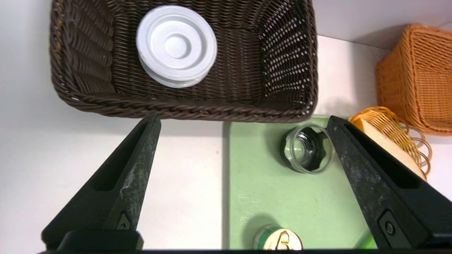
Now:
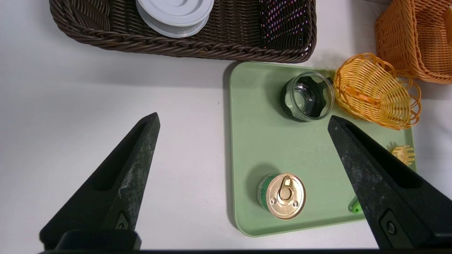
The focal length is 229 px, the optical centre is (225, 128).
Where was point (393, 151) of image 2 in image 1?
hidden
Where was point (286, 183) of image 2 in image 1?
[284, 239]
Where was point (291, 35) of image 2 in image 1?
[293, 91]
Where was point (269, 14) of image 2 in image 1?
[272, 63]
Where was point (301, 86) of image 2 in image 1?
[301, 135]
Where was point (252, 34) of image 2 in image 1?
[254, 82]
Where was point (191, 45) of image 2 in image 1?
[193, 109]
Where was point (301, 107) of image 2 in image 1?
[299, 158]
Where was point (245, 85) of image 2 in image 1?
[245, 134]
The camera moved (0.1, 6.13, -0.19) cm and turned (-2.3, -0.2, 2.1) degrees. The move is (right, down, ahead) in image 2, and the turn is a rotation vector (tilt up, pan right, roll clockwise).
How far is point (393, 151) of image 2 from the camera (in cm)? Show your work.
Same point in image 1: hidden, so can't triangulate
Depth by eye ≈ 43.5 cm
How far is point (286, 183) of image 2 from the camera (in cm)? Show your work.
Same point in image 1: (284, 239)
Lens distortion: small
With the camera's turn undone = (284, 239) rotated by (2.3, 0.2, -2.1) degrees = (288, 226)
Parallax in y = 226 − 183 = 43 px
Pixels from centre = 226 − 128 = 98 px
Depth = (focal length × move down − pixels from centre × move ahead) / parallax = (229 × 6.13 − 98 × (-0.19)) / 43 = (1403.77 − (-18.62)) / 43 = 1422.39 / 43 = 33.1 cm
